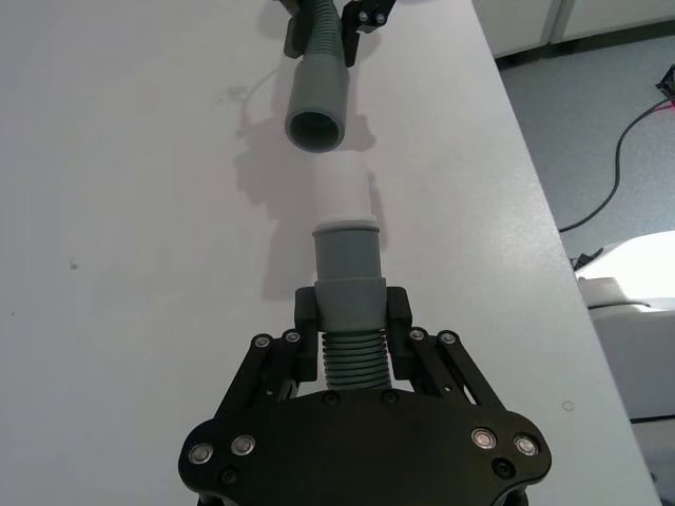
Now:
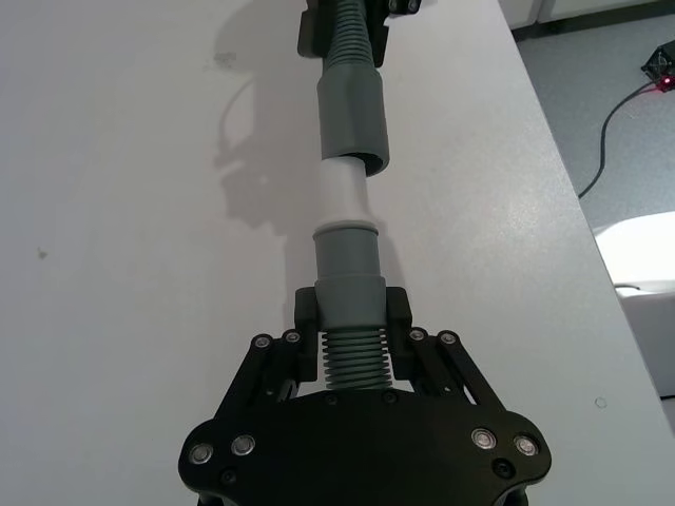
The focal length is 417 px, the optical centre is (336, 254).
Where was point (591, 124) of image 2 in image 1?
[605, 142]
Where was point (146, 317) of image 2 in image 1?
[158, 323]
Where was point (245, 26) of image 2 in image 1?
[255, 60]
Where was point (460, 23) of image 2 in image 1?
[450, 55]
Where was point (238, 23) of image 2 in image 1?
[249, 57]
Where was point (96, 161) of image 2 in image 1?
[119, 183]
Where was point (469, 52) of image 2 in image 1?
[458, 81]
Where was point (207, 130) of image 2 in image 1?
[218, 154]
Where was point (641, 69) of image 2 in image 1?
[656, 86]
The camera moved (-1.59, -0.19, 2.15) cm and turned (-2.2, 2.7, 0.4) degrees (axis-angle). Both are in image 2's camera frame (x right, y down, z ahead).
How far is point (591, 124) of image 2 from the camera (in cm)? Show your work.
Same point in image 1: (605, 142)
Lens distortion: small
Corrected for the turn = (605, 142) rotated by (2.2, -2.7, -0.4) degrees = (580, 126)
Shift in x = 580 - 591 = -11 px
Pixels from centre = 580 - 336 = 244 px
Depth = (focal length * move right - pixels from centre * move ahead) / shift = (417 * (-1.59) - 244 * 2.15) / (-11) = (-663.03 - 524.6) / (-11) = -1187.63 / (-11) = 108.0 cm
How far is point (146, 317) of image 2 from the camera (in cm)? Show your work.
Same point in image 1: (158, 323)
Lens distortion: small
Corrected for the turn = (158, 323) rotated by (2.2, -2.7, -0.4) degrees = (136, 309)
Shift in x = 136 - 146 = -10 px
Pixels from centre = 136 - 336 = -200 px
Depth = (focal length * move right - pixels from centre * move ahead) / shift = (417 * (-1.59) - (-200) * 2.15) / (-10) = (-663.03 - (-430)) / (-10) = -233.03 / (-10) = 23.3 cm
